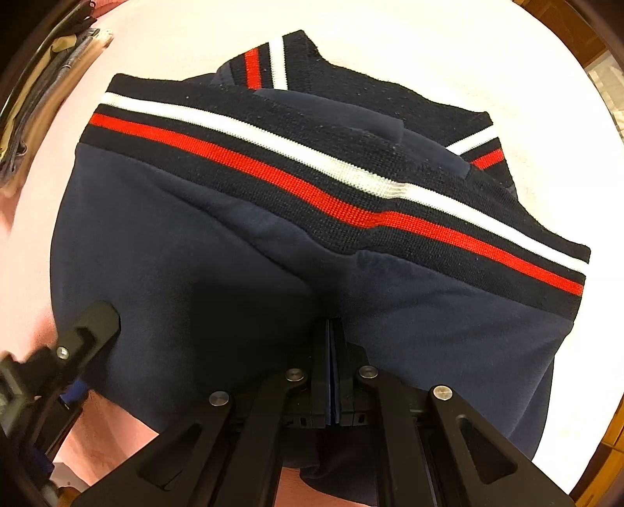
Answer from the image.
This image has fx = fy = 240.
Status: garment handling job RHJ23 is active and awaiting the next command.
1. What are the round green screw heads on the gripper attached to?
The round screw heads are silver, not green, and they are set in the gripper's black parts.
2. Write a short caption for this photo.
A black gripper reaches toward a navy garment with striped ribbed trim on a pale surface.
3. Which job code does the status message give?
RHJ23
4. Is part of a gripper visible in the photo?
Yes, it is.
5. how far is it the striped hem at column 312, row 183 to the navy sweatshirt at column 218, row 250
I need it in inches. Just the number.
2.0
